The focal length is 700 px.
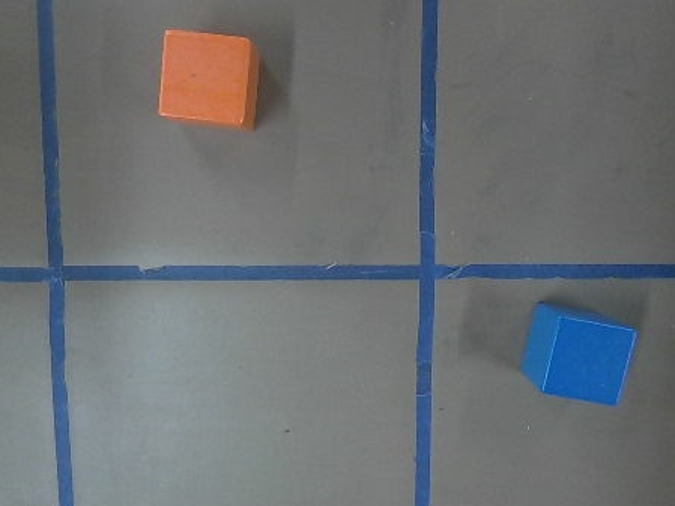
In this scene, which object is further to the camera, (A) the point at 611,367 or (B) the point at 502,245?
(B) the point at 502,245

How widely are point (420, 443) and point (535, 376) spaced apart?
94mm

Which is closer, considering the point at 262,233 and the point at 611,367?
the point at 611,367

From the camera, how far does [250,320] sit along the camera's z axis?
466 millimetres

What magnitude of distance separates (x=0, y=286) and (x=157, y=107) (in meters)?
0.158

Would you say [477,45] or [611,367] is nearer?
[611,367]

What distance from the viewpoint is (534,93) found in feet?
1.483

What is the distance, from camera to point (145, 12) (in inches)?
17.67

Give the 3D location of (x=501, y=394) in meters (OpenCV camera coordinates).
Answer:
(0.111, 0.096, 0.470)

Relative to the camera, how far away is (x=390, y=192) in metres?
0.458

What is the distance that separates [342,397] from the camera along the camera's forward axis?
0.470 m

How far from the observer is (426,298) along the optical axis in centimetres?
46.4

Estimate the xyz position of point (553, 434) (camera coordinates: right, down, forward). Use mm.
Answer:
(148, 124, 472)

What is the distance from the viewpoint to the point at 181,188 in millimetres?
458

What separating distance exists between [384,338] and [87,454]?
0.218 meters

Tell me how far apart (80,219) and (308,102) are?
167mm

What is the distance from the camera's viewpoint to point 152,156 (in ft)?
1.498

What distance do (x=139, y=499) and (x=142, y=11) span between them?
0.324m

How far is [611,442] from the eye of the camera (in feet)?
1.549

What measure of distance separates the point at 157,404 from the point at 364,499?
15.6 centimetres

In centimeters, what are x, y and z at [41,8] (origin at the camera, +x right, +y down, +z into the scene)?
(-18.6, -15.4, 44.9)
